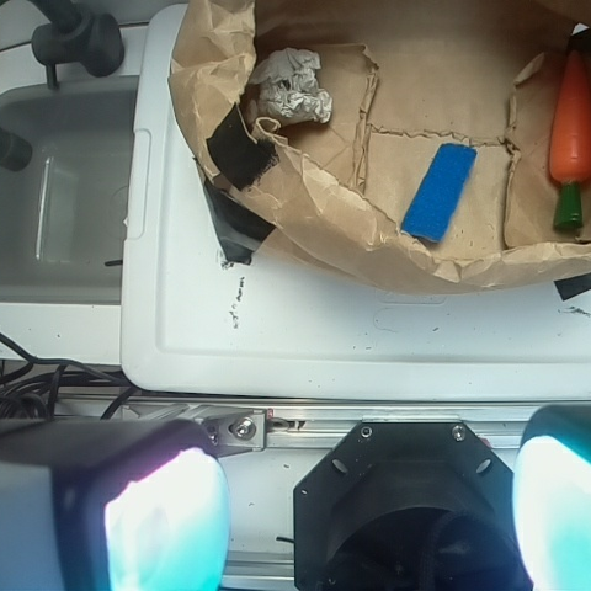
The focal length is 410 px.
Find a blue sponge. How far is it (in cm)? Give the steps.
Pixel: (440, 190)
Opposite edges: (421, 181), (459, 200)
Size in the image = √((459 − 421)² + (200 − 181)²) = 42 px
Actual size ≈ 2.8 cm
Depth = focal length × actual size / size in the image = 410 × 2.8 / 42 = 27.3 cm
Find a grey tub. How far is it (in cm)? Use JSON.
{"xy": [56, 197], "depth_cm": 32.1}
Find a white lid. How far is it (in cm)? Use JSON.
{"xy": [414, 334], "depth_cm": 27.8}
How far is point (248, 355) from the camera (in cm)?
27.8
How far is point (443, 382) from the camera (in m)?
0.276
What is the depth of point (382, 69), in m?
0.290
